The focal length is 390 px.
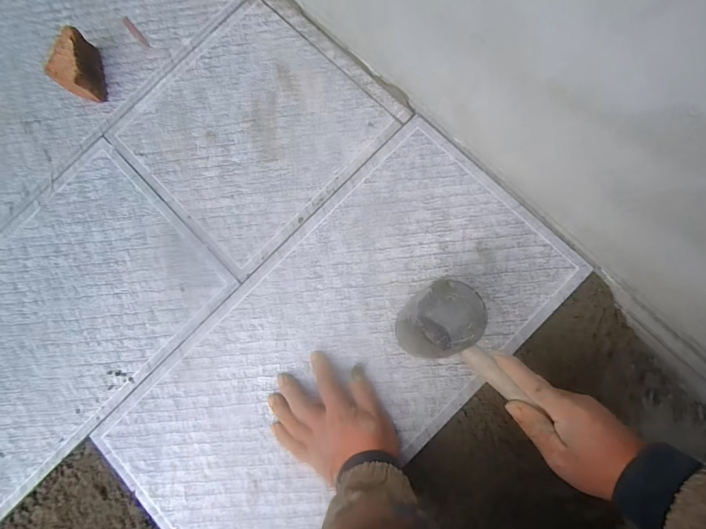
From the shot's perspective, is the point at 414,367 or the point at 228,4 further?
the point at 228,4

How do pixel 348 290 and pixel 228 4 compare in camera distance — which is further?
pixel 228 4

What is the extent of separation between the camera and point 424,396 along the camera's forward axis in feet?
1.562

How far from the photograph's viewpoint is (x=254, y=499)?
18.93 inches

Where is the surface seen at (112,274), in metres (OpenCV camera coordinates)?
(-0.329, 0.014, 0.534)

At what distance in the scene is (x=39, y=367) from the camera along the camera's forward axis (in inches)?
20.82

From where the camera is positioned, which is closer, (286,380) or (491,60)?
(491,60)

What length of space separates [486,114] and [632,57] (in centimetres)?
17.6

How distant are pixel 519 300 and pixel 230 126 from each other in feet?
1.475

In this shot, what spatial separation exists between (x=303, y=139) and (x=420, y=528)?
463 millimetres

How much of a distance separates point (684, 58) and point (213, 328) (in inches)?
20.23

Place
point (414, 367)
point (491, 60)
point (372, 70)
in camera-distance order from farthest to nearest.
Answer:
point (372, 70), point (414, 367), point (491, 60)

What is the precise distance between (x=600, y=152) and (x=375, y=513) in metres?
0.369

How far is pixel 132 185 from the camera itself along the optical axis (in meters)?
0.545

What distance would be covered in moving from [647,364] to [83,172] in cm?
84.8

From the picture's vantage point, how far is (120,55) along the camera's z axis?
22.43 inches

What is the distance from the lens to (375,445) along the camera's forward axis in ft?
1.422

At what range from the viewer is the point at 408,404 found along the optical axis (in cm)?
47.7

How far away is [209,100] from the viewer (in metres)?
0.550

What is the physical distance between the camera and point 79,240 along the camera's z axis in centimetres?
54.6

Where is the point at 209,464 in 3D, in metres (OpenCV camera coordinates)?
(-0.180, 0.250, 0.488)

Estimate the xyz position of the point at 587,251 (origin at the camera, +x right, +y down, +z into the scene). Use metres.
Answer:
(0.282, -0.016, 0.469)

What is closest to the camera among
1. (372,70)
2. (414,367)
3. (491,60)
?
(491,60)
